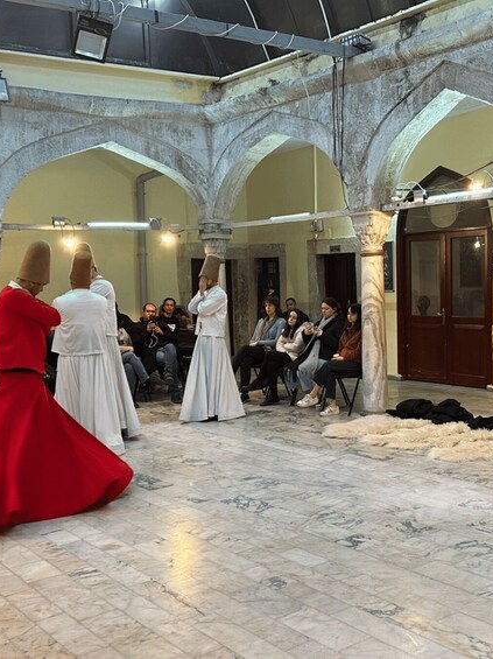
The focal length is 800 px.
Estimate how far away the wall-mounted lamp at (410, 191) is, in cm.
860.2
